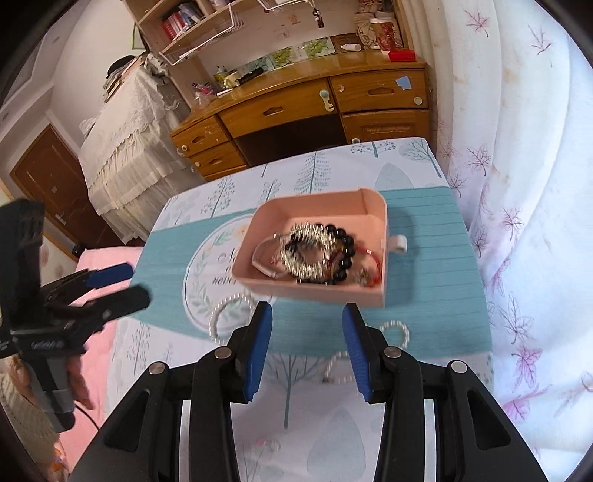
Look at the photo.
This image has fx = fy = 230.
How much extra depth does the spot at pixel [225, 75] have over the spot at pixel [178, 377] (centimeters)? Tell me briefly.
Answer: Approximately 92.0 cm.
Out of the spot at pixel [408, 169] and the spot at pixel [272, 151], which is closer in? Answer in a sentence.
Answer: The spot at pixel [408, 169] sits closer.
The spot at pixel [192, 218] is how far from the camera (centimeters)? Answer in a sentence.
Answer: It's about 45.6 cm away.
